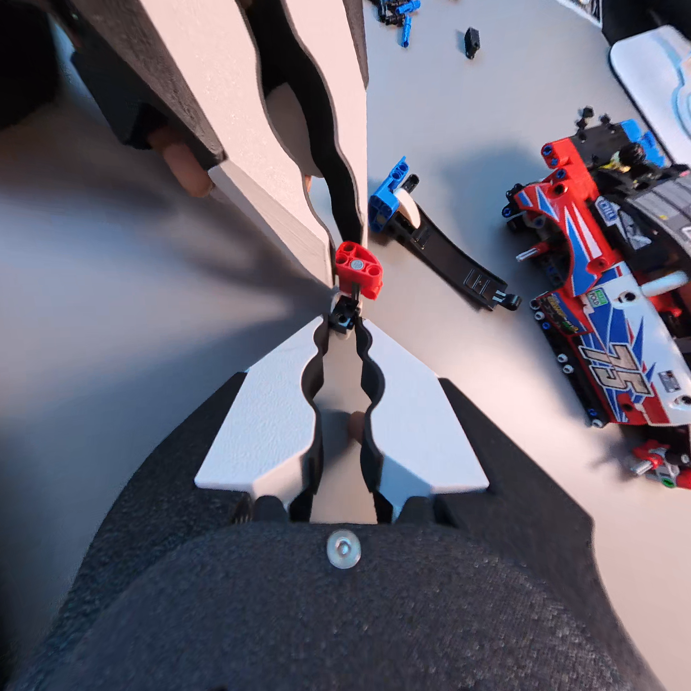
**Question:** Which lies at a shorter distance from the camera: point (330, 222) or the black connector at (342, 314)?
**Answer:** The black connector at (342, 314)

**Question:** whats closer to the camera point (528, 317) or point (5, 428)
**Answer:** Point (5, 428)

**Question:** Which one is closer to the lens, point (626, 118) or point (218, 276), in this image?
**Answer:** Point (218, 276)

**Question:** How far is the black connector at (342, 314) from point (89, 392) (centimeters)?
**Answer:** About 11.5 centimeters

**Question:** Find the distance between point (341, 218) and the camera. Measure in centimeters.
**Answer:** About 13.0 centimeters

**Question:** How far into the scene is point (89, 392), counting from the camera (centimeters)?
**Answer:** About 12.5 centimeters

